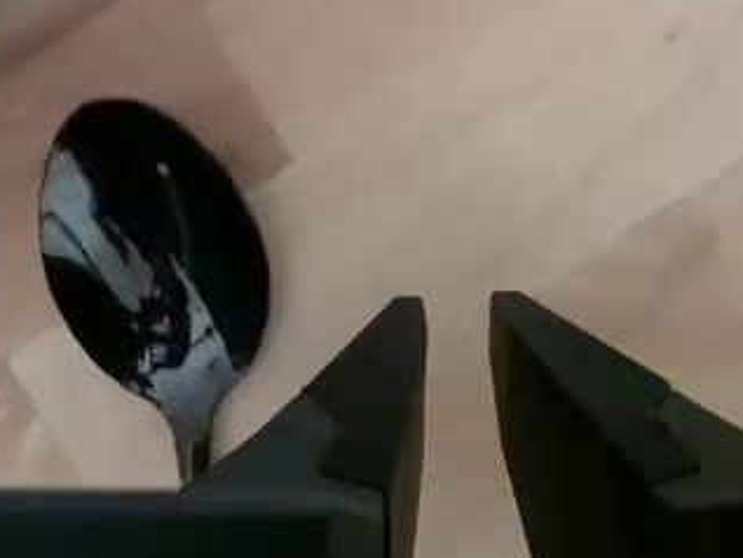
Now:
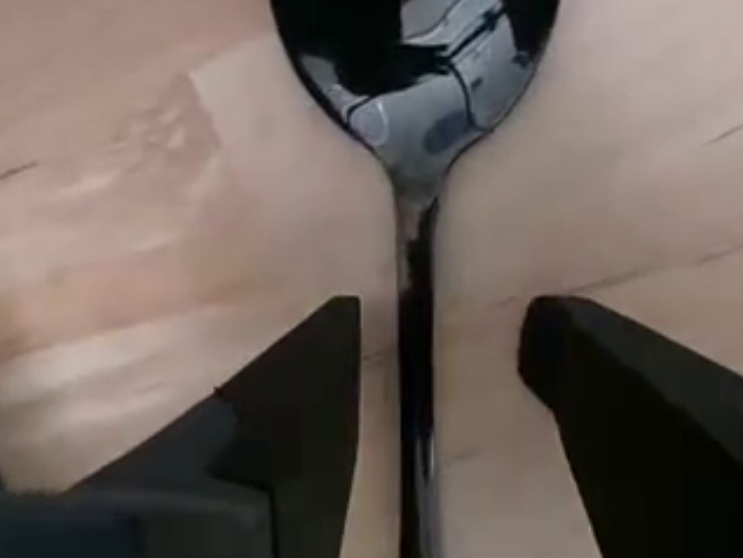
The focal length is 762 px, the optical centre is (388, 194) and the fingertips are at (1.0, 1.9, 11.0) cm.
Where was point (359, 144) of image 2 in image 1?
[144, 399]
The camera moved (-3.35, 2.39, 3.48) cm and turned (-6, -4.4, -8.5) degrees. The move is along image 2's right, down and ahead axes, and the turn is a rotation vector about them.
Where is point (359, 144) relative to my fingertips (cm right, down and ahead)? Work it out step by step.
In image 1: (144, 399)
Lens distortion: small
With the camera's turn undone = (144, 399) rotated by (6, 4.4, 8.5) degrees = (191, 280)
Parallax in x = 191 - 359 = -168 px
Pixels from centre = 191 - 388 = -197 px
Depth = (focal length * move right - pixels from centre * move ahead) / parallax = (762 * (-3.35) - (-197) * 3.48) / (-168) = (-2552.7 - (-685.56)) / (-168) = -1867.14 / (-168) = 11.1 cm
Right of the camera = (x - centre x) * depth / focal length = (359 - 388) * 11.1 / 762 = -0.4 cm
Down from the camera = (y - centre y) * depth / focal length = (144 - 194) * 11.1 / 762 = -0.7 cm
Offset = (right, down, depth) - fingertips = (-0.4, -0.7, 11.1) - (1.0, 1.9, 11.0) = (-1.4, -2.6, 0.1) cm
If I closed now, would that point be between the fingertips? no
